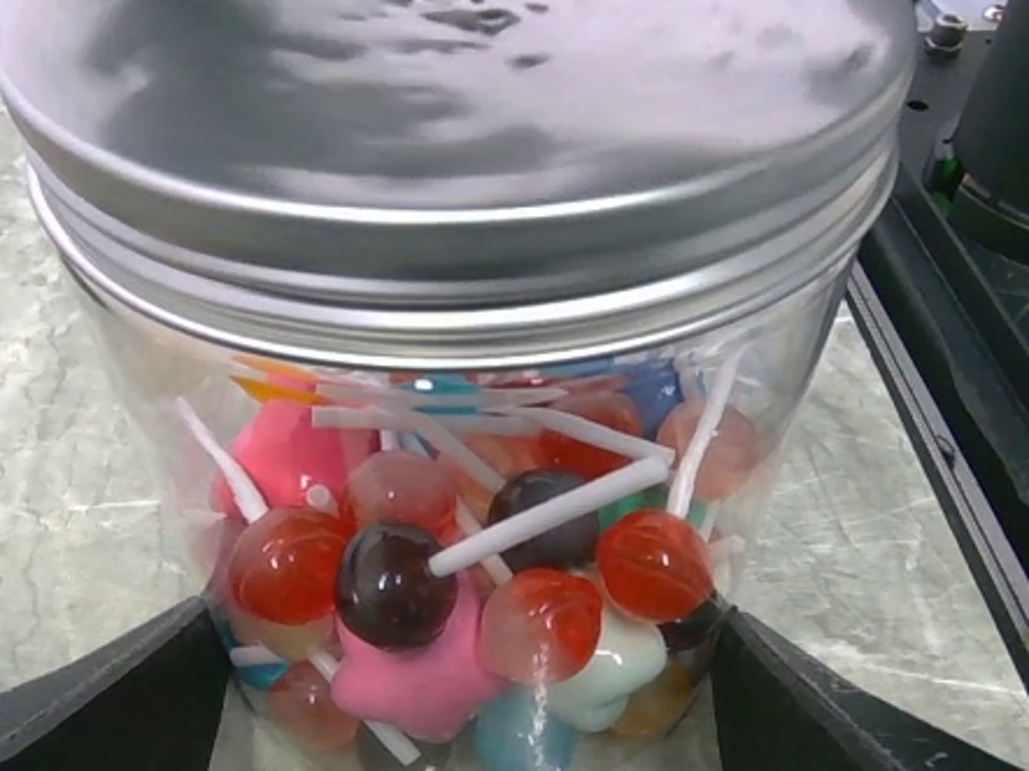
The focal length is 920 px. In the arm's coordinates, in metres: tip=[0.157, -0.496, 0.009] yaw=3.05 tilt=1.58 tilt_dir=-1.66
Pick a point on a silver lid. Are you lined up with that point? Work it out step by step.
Silver lid: pixel (313, 159)
Going straight down, the gripper lands at: (472, 629)
Gap right in the picture: about -0.008 m
Gap up in the picture: about -0.020 m, ignoring height (the point only appears above the landing spot because of the viewpoint)
Picture right, in the arm's axes = (cos(yaw), sin(yaw)) = (cos(3.05), sin(3.05)) = (-0.996, 0.091)
Picture up, in the arm's axes = (-sin(yaw), cos(yaw)) = (-0.091, -0.996)
Move = gap right * picture right + gap up * picture up = -0.008 * (-0.996, 0.091) + (-0.020) * (-0.091, -0.996) = (0.010, 0.019) m
New position = tip + move = (0.157, -0.496) + (0.010, 0.019) = (0.167, -0.477) m
Distance to move = sqrt(0.010^2 + 0.019^2) = 0.021 m
Lined up (within 0.02 m)? 0.021 >= 0.02, so no
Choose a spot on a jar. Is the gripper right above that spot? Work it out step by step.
Jar: pixel (457, 252)
Going straight down, the gripper lands at: (472, 629)
Gap right in the picture: about 0.002 m
Gap up in the picture: about -0.027 m, ignoring height (the point only appears above the landing spot because of the viewpoint)
Picture right, in the arm's axes = (cos(yaw), sin(yaw)) = (cos(3.05), sin(3.05)) = (-0.996, 0.091)
Picture up, in the arm's axes = (-sin(yaw), cos(yaw)) = (-0.091, -0.996)
Move = gap right * picture right + gap up * picture up = 0.002 * (-0.996, 0.091) + (-0.027) * (-0.091, -0.996) = (0.000, 0.027) m
New position = tip + move = (0.157, -0.496) + (0.000, 0.027) = (0.157, -0.469) m
Distance to move = sqrt(0.000^2 + 0.027^2) = 0.027 m
Lined up (within 0.02 m)? 0.027 >= 0.02, so no
